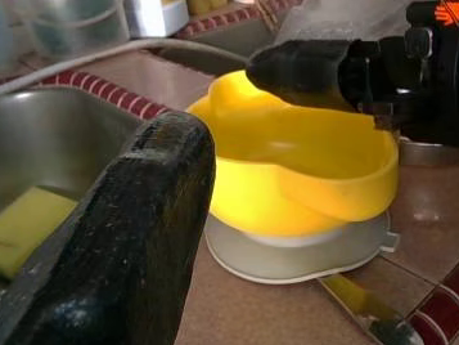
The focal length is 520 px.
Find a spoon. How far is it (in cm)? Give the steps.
Pixel: (372, 313)
Opposite edges: (361, 330), (384, 304)
Span in pixels = √((384 - 361)² + (330 - 304)²) = 35 px
Real span ≈ 1.4 cm
Depth = focal length · real span / span in pixels = 520 · 1.4 / 35 = 20.8 cm
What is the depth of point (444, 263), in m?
0.236
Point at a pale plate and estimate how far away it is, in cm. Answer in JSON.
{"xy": [295, 252], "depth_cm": 23.7}
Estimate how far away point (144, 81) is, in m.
0.487
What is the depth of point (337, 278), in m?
0.228
